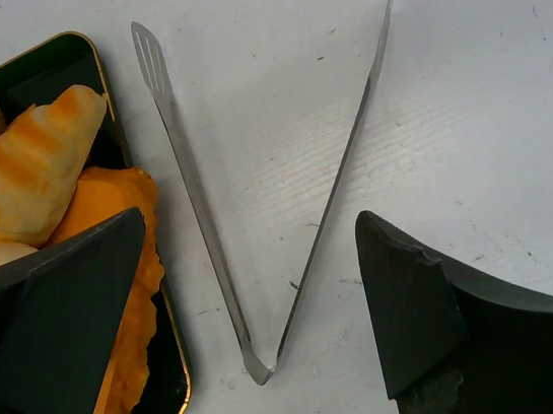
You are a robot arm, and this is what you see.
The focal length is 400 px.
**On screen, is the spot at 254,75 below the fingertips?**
no

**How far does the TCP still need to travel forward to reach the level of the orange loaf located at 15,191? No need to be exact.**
0.06m

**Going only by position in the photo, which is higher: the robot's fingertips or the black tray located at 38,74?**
the black tray located at 38,74

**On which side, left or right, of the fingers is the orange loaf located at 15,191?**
left

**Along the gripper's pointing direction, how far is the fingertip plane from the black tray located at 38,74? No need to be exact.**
0.21m

